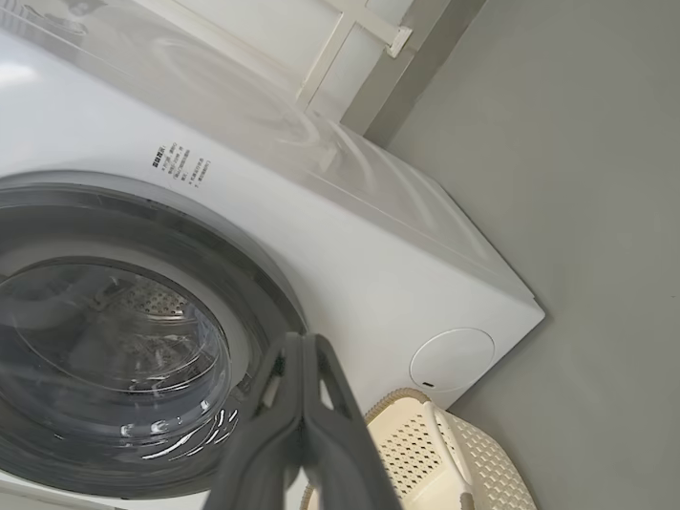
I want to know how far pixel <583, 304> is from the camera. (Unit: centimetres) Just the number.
54.8
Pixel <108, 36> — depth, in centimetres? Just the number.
43.8
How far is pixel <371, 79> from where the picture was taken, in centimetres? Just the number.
114.2
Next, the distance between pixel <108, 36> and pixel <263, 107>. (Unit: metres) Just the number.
0.188
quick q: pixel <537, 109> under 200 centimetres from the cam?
Yes.
